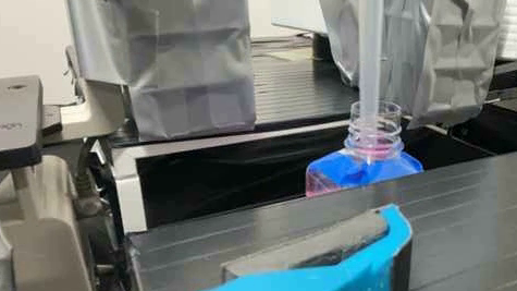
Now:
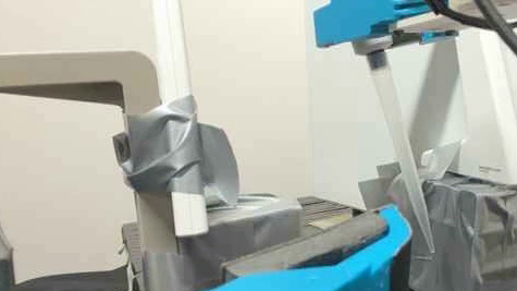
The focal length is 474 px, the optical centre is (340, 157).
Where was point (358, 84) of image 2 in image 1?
out of view
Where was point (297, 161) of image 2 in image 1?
[258, 6]
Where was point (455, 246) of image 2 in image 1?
[410, 40]
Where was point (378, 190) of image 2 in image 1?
out of view
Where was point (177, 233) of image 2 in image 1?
out of view
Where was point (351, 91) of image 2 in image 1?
out of view
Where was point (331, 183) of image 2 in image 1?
[289, 6]
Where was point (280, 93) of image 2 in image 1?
out of view
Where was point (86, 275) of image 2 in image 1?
hidden
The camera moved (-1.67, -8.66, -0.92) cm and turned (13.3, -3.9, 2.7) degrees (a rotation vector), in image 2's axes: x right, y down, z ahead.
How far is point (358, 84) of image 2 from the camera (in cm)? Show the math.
In image 1: out of view, so can't triangulate
Estimated depth ≈ 63.0 cm
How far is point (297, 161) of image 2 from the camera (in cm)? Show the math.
In image 1: (258, 6)
Lens distortion: small
Without the rotation = (258, 6) rotated by (-13.3, 3.9, -2.7) degrees = (290, 125)
Shift in y = 125 - 161 = -36 px
Pixels from centre = 125 - 157 = -32 px
Depth = (focal length × move down - pixels from centre × move ahead) / shift = (474 × (-8.66) - (-32) × (-0.92)) / (-36) = (-4104.84 - 29.44) / (-36) = -4134.28 / (-36) = 114.8 cm
